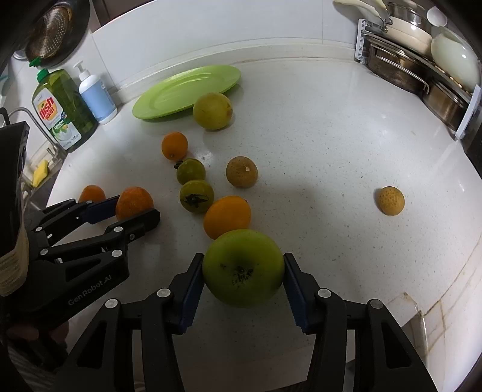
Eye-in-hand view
<question>Would you mind estimating how wide the green apple at pixel (x=243, y=267) is in cm?</question>
<answer>about 4.7 cm</answer>
<question>Please tell me the depth of the green apple at pixel (x=243, y=267) as seen from the camera. Measure in cm.</question>
<answer>about 9.5 cm</answer>
